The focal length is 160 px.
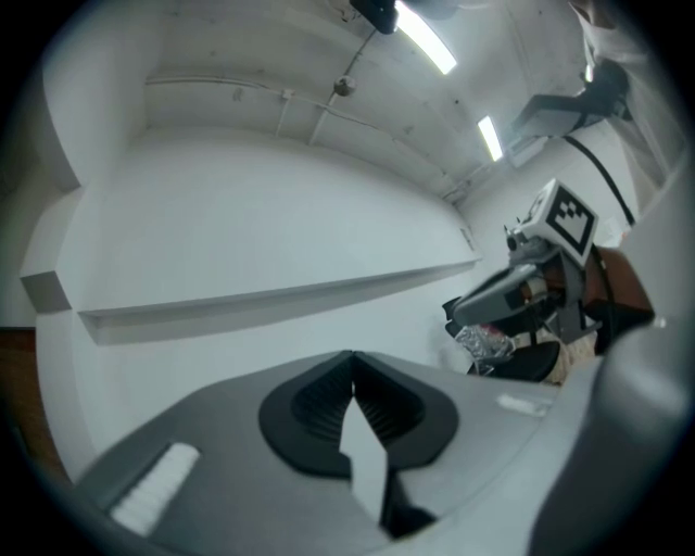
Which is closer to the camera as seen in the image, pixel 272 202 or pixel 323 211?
pixel 272 202

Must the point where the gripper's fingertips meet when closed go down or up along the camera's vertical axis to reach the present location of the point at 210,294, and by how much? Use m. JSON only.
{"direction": "down", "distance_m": 0.039}

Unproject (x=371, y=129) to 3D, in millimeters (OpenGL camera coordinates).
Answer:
(258, 1563, -1445)

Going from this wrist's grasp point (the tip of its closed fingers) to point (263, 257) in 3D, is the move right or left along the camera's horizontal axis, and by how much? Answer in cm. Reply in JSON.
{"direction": "left", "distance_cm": 42.9}

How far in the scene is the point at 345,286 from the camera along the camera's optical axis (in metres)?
1.123

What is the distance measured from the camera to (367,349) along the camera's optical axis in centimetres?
102.2

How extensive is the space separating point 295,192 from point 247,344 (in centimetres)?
98.7

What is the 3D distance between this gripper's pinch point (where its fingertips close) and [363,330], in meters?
1.010

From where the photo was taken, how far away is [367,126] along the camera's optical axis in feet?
4.543

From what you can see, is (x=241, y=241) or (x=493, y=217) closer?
(x=241, y=241)

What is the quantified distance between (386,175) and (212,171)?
1.948 metres

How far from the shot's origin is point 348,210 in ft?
4.098

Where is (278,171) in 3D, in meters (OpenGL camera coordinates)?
(-0.516, 0.757, -1.051)

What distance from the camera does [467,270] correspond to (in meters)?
2.567

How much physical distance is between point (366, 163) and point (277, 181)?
134.9cm

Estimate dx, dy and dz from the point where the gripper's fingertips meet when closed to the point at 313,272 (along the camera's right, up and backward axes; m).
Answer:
(-0.197, 0.059, -0.764)

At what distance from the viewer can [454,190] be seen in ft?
9.567

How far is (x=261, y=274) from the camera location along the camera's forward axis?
72.4 cm

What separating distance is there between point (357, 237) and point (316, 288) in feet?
1.606

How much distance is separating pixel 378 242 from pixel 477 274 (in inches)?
112.39

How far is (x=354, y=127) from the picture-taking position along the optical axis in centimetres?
143.6

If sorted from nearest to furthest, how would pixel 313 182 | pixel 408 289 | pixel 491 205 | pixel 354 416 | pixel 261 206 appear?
pixel 354 416, pixel 261 206, pixel 313 182, pixel 408 289, pixel 491 205

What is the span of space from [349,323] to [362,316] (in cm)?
11.6

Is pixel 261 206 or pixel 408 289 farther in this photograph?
pixel 408 289

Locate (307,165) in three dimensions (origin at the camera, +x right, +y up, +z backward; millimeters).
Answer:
(-347, 926, -1247)

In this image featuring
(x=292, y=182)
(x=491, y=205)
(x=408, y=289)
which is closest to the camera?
(x=292, y=182)

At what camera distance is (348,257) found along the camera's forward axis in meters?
1.041
